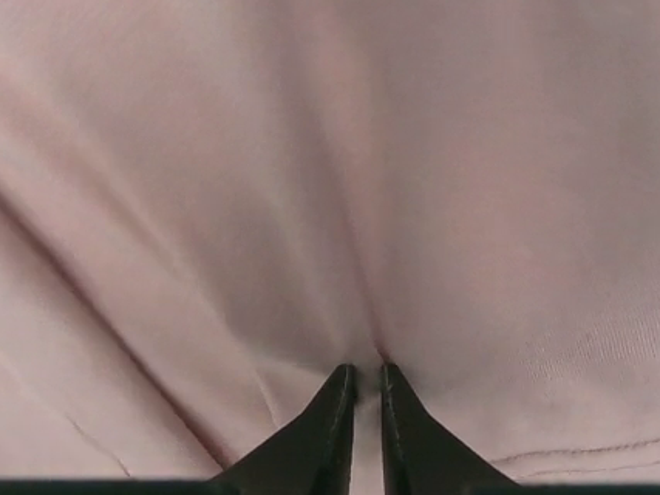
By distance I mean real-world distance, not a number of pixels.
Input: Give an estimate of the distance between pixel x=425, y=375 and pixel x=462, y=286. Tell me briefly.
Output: Estimated: 0.029 m.
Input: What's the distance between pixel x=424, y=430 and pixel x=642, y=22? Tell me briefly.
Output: It's about 0.075 m.
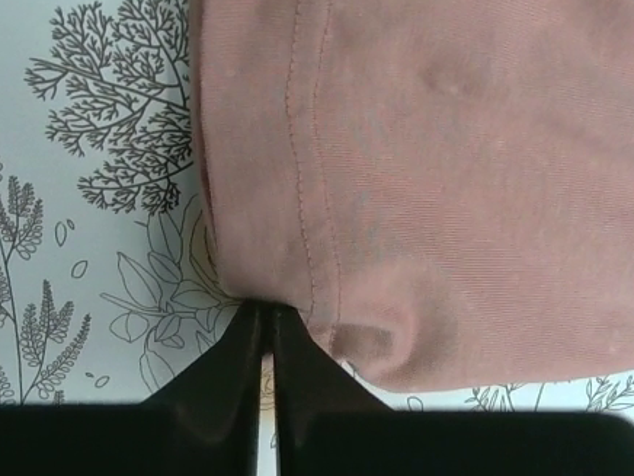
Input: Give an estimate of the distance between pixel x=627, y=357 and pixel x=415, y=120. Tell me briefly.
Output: Estimated: 0.110 m.
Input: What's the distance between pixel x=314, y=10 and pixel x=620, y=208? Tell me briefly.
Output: It's about 0.100 m.
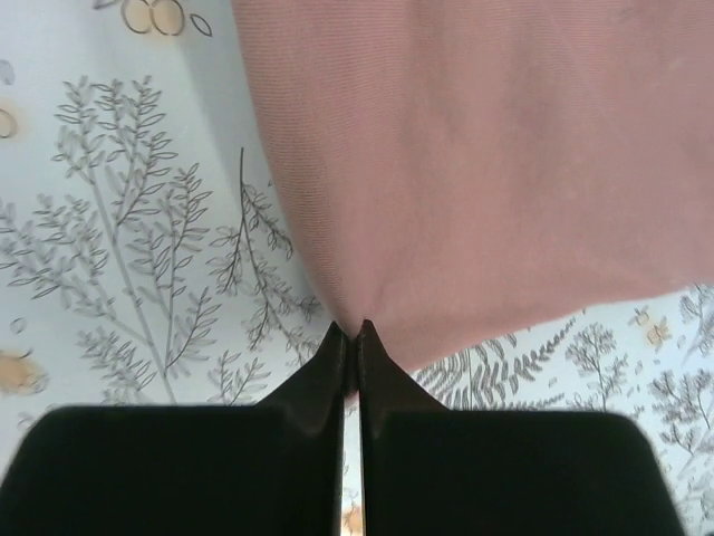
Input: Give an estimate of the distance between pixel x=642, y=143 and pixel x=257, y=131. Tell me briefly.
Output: Estimated: 0.138 m.
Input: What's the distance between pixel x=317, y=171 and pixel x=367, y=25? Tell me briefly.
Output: It's about 0.044 m.
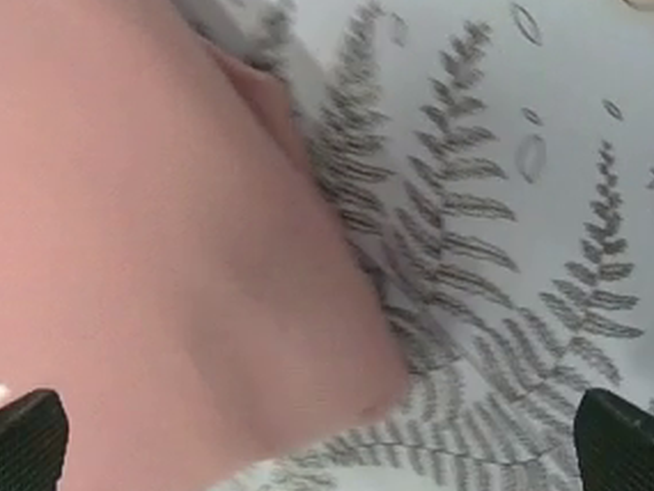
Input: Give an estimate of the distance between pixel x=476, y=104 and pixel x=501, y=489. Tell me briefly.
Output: Estimated: 0.081 m.
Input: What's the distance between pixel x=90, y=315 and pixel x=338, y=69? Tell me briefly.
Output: It's about 0.076 m.
